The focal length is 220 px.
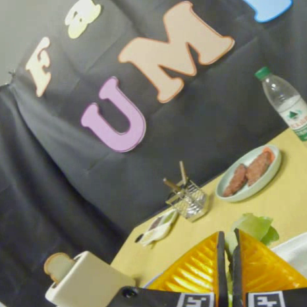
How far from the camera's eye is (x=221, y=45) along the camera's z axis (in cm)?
68.1

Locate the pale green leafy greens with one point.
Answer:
(255, 227)

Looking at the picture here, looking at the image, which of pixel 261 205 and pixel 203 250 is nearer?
pixel 203 250

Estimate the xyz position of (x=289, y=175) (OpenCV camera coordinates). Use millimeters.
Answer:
(294, 59, 402)

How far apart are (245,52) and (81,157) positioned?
0.962 metres

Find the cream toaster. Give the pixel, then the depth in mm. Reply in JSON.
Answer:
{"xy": [87, 286], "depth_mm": 402}

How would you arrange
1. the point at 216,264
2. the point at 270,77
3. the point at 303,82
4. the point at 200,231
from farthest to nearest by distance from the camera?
the point at 303,82 → the point at 200,231 → the point at 270,77 → the point at 216,264

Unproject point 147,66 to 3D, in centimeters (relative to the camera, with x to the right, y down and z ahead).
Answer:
(-5.0, -40.1, 83.3)

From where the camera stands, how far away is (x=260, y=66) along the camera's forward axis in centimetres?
65.0

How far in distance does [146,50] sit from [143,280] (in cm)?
92.2

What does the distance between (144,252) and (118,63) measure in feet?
2.832

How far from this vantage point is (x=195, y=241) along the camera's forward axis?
494mm

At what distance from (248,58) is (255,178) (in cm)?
51.1

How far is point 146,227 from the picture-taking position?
93.1cm

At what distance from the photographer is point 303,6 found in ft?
1.470

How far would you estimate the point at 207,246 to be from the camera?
0.382ft

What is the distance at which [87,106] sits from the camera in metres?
1.040

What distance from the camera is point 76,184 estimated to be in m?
1.195

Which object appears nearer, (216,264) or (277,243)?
(216,264)
